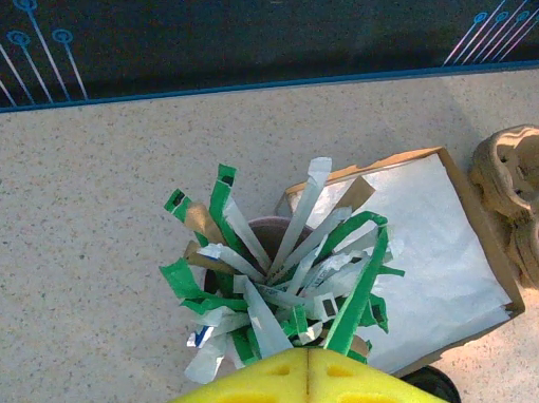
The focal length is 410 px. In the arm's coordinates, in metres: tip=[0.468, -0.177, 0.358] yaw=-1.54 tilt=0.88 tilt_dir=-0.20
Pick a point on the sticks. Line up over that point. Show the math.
Sticks: at (281, 285)
Spot straight below the gripper: (214, 379)
Gap right in the image ≈ 0.025 m
Gap up in the image ≈ 0.055 m
Image right, in the arm's axes = (cos(yaw), sin(yaw)) = (cos(-1.54), sin(-1.54)) = (0.031, -1.000)
Image up, in the arm's axes = (-sin(yaw), cos(yaw)) = (1.000, 0.031)
Move = gap right × image right + gap up × image up = 0.025 × (0.031, -1.000) + 0.055 × (1.000, 0.031) = (0.056, -0.023) m
New position = tip + move = (0.468, -0.177) + (0.056, -0.023) = (0.524, -0.200) m
Distance to move = √(0.056² + (-0.023)²) = 0.061 m
Already lined up (within 0.02 m)? 0.061 ≥ 0.02, so no
